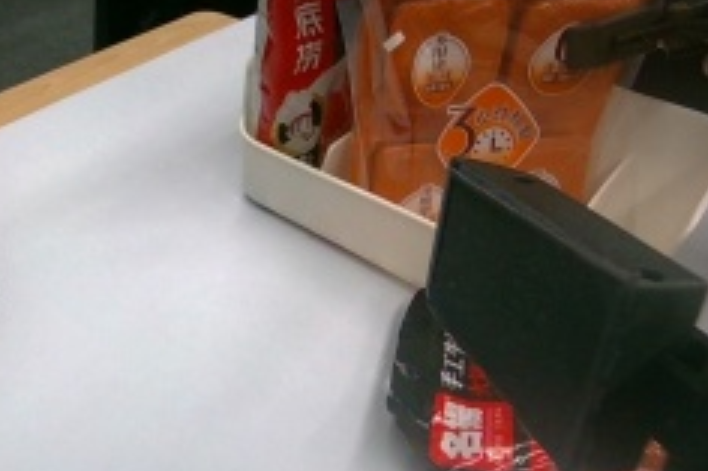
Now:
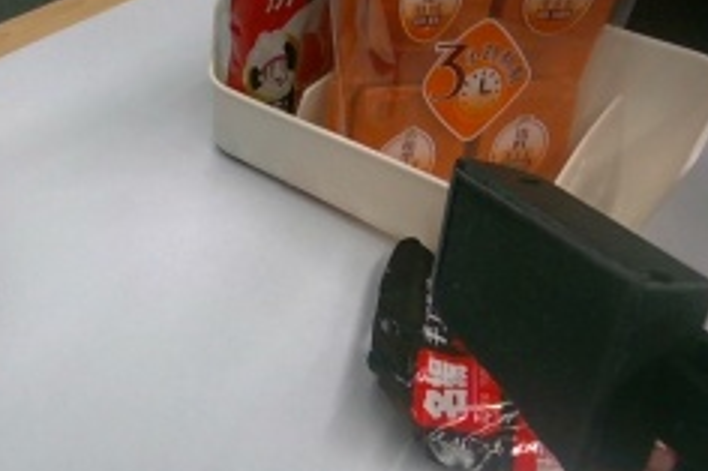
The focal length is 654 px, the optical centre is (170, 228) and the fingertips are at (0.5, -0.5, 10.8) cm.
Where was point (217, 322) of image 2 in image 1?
[244, 360]
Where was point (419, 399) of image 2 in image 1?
[436, 439]
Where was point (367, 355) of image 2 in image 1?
[386, 396]
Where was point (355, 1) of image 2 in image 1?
[370, 70]
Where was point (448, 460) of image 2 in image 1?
out of view
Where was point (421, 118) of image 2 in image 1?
[437, 174]
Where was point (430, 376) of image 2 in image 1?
[446, 418]
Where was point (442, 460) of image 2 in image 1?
out of view
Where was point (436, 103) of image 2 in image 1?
[450, 160]
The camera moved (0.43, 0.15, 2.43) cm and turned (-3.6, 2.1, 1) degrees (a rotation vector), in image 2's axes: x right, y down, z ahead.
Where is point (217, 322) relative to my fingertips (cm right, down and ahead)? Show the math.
Match in image 1: (244, 360)
Lens distortion: small
With the camera's turn undone = (244, 360) rotated by (3.6, -2.1, -1) degrees = (221, 316)
Shift in y = 316 − 322 = -6 px, too small to triangulate
Depth ≈ 30.1 cm
Right of the camera = (x − centre x) × depth / focal length = (217 − 170) × 30.1 / 654 = 2.2 cm
Down from the camera = (y − centre y) × depth / focal length = (322 − 228) × 30.1 / 654 = 4.3 cm
From the fingertips = (right, down, depth) − fingertips = (2.2, 4.3, 30.1) − (0.5, -0.5, 10.8) = (1.7, 4.8, 19.3) cm
If I closed now, would that point be between the fingertips? no
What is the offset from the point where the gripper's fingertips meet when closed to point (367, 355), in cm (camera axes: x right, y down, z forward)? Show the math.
Match in image 1: (386, 396)
Lens distortion: small
With the camera's turn undone = (386, 396) rotated by (3.6, -2.1, -1) degrees = (359, 348)
Shift in x = 359 − 367 = -8 px, too small to triangulate
Depth ≈ 27.1 cm
Right of the camera = (x − centre x) × depth / focal length = (367 − 170) × 27.1 / 654 = 8.2 cm
Down from the camera = (y − centre y) × depth / focal length = (355 − 228) × 27.1 / 654 = 5.3 cm
From the fingertips = (right, down, depth) − fingertips = (8.2, 5.3, 27.1) − (0.5, -0.5, 10.8) = (7.7, 5.8, 16.3) cm
If I closed now, would that point be between the fingertips? no
